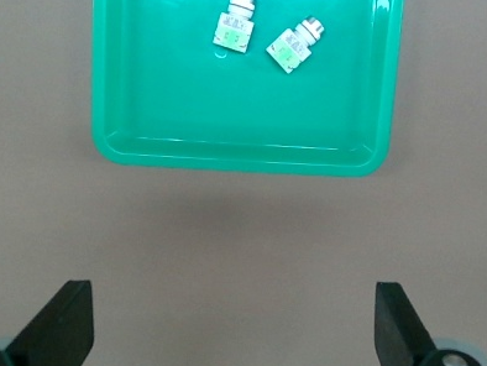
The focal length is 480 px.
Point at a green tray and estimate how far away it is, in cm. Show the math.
Location: (178, 100)
Edge pixels: (94, 39), (396, 58)
Size in pixels = sqrt((396 - 94)**2 + (58 - 39)**2) = 303 px
Physical size ~ 33.0 cm
Depth = focal length * physical size / size in pixels = 480 * 33.0 / 303 = 52.3 cm
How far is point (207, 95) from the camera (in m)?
0.556
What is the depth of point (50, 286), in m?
0.585
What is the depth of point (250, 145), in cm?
56.5
